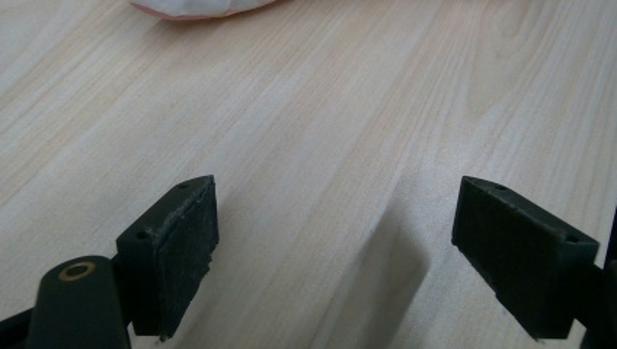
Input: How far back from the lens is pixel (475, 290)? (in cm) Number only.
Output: 11.2
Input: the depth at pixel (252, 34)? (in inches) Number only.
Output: 5.2
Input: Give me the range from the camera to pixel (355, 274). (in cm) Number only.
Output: 10.7
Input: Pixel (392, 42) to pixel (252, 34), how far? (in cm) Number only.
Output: 6.2
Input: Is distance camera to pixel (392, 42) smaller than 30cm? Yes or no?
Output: yes
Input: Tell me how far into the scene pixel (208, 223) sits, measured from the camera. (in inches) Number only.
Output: 3.3
